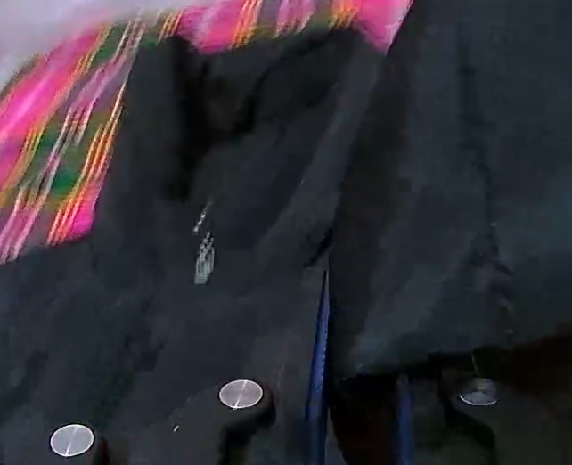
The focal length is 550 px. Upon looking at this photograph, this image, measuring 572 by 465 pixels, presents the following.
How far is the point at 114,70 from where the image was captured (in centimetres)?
71.3

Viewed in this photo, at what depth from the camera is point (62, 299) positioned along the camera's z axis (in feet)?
1.19

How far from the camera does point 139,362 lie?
1.033 feet

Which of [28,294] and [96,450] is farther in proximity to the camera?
[28,294]

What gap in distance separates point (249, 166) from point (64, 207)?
0.827ft

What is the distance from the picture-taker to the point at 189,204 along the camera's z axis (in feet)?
1.32

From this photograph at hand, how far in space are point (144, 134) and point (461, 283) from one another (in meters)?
0.39

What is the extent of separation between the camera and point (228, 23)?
69.4 centimetres

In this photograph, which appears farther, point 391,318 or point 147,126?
point 147,126

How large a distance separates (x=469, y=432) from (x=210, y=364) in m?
0.24

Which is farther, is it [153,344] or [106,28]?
[106,28]

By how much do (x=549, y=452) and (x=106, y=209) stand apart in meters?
0.42

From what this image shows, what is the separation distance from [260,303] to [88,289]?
0.13 metres

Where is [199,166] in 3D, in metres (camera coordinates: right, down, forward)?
(-0.074, -0.055, 0.460)

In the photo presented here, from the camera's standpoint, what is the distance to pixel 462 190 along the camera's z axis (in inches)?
4.32

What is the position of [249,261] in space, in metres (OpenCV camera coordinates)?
(-0.025, 0.019, 0.364)

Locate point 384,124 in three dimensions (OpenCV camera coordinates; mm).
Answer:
(23, -25, 125)

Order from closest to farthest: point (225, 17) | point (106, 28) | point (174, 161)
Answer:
point (174, 161), point (225, 17), point (106, 28)

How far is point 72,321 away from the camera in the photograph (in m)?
0.35

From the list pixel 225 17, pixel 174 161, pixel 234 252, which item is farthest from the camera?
pixel 225 17

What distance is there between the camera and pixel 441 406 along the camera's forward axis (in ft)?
0.26

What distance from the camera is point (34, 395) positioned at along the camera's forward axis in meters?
0.33

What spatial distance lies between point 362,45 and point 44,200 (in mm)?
390
